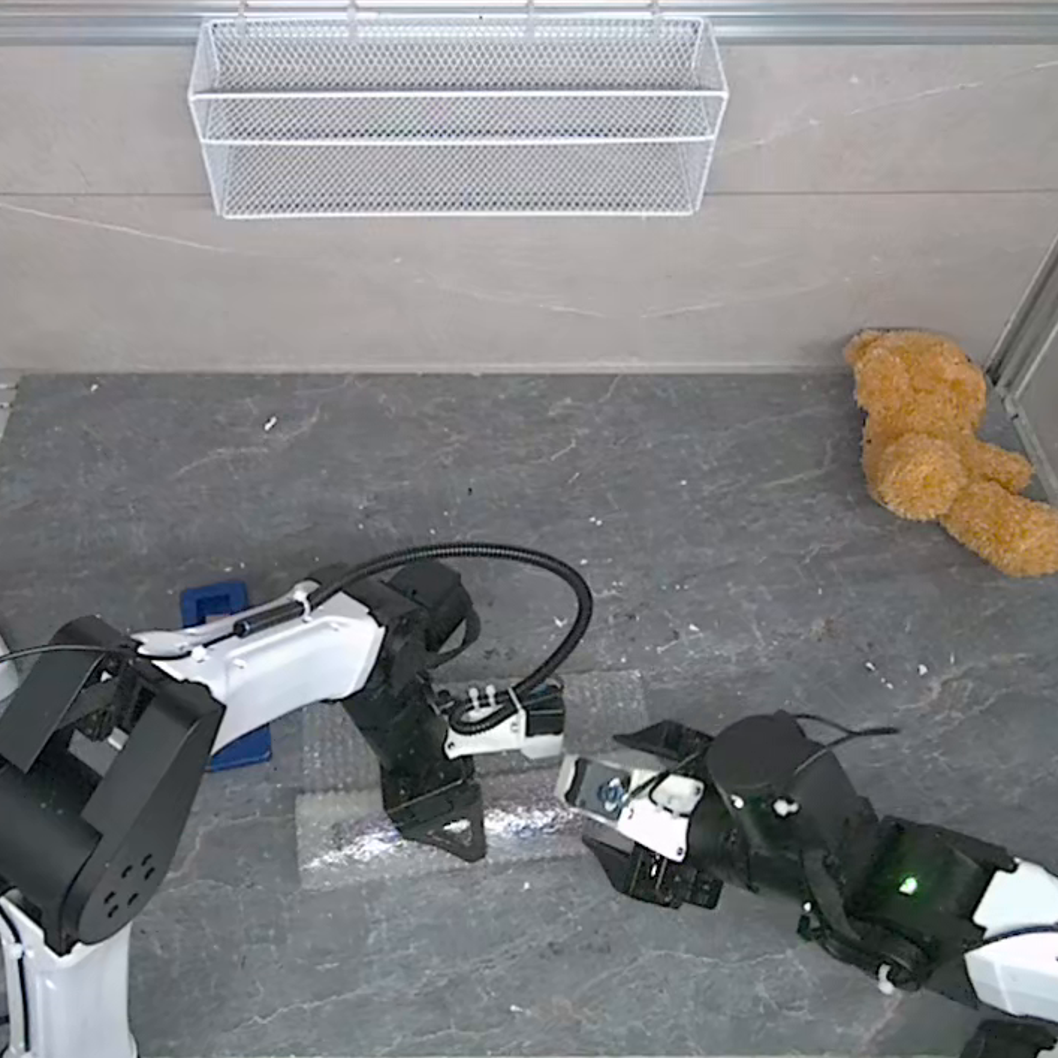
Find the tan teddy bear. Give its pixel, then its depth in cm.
(915, 470), 95.4 cm
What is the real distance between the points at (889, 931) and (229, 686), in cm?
37.8
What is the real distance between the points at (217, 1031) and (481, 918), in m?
0.213
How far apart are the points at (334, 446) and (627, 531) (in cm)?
32.6
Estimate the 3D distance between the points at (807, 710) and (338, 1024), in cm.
47.8
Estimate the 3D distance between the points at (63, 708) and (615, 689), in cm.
57.6
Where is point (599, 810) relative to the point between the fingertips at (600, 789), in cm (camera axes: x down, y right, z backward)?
-2.6, -2.1, 13.4
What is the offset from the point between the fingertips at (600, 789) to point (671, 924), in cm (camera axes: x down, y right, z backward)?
11.9, 6.2, -4.6
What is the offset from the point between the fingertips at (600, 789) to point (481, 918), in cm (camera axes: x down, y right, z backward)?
11.5, -8.7, -4.7
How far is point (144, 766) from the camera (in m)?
0.498
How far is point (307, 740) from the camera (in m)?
0.949
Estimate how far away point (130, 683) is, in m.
0.542
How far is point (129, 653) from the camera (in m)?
0.541
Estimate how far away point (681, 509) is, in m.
1.108
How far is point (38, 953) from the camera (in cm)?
53.8
